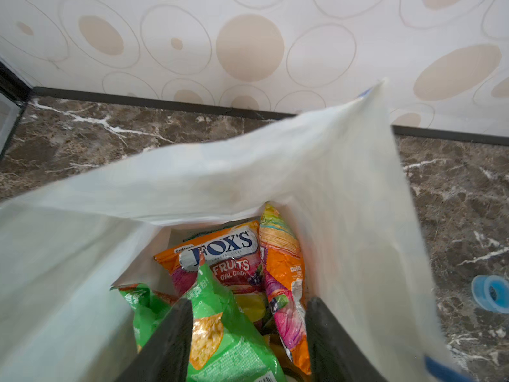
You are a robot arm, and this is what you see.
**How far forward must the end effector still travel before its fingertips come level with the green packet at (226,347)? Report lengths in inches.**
1.0 in

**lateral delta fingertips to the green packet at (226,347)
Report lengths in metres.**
0.014 m to the left

